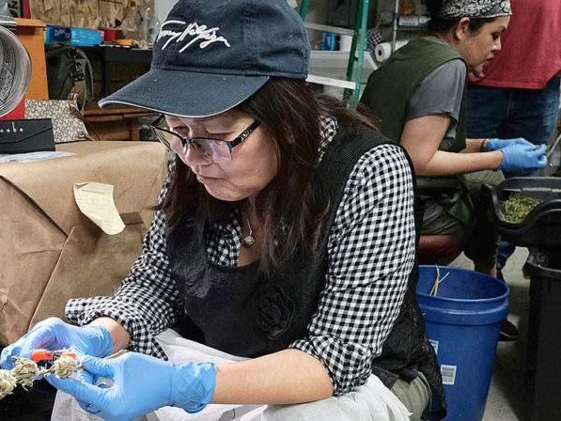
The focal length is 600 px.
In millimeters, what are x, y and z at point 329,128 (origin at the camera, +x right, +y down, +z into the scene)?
(85, -143, 1055)

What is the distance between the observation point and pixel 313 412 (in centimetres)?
91

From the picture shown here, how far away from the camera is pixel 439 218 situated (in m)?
1.96

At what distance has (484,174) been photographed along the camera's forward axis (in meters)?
2.34

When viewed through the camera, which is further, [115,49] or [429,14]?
[115,49]

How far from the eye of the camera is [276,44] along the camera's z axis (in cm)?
91

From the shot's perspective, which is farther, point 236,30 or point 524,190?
point 524,190

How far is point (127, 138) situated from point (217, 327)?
5.34 feet

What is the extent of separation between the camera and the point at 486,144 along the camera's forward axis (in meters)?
2.28

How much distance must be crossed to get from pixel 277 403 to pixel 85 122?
168cm

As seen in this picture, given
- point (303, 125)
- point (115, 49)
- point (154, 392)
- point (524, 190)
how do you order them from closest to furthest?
point (154, 392) < point (303, 125) < point (524, 190) < point (115, 49)

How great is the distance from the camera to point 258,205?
1048 millimetres

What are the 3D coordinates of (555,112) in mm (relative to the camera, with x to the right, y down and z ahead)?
(1139, -404, 2541)

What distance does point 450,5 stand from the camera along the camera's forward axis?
1997 mm

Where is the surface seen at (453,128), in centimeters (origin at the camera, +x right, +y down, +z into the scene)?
(55, -26, 194)

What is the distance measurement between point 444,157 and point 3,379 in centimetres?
148

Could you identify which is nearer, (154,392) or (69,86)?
(154,392)

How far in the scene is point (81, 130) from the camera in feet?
6.11

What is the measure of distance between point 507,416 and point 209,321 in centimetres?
124

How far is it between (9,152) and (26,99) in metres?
0.28

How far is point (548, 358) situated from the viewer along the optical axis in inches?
67.6

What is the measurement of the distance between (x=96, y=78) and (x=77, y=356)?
118 inches

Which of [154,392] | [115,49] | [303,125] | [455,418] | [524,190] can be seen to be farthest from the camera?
[115,49]
